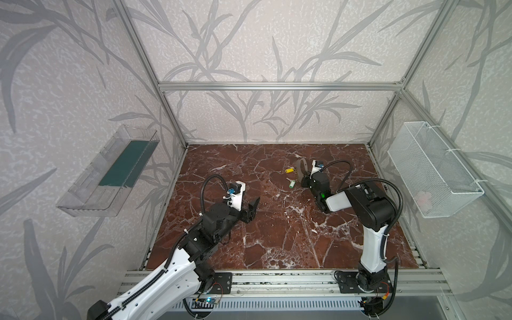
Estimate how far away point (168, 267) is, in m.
0.488
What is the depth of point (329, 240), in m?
0.867
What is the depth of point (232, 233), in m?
0.878
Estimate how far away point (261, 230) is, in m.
0.890
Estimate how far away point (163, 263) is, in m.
0.494
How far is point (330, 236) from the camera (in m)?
0.875
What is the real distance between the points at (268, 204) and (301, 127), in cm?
51.7
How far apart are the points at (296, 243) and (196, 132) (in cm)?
85.8
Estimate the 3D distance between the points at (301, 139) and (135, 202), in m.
0.948
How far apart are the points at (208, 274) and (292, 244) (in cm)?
36.2
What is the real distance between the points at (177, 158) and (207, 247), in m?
0.815
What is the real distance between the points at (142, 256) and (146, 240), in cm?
6.7
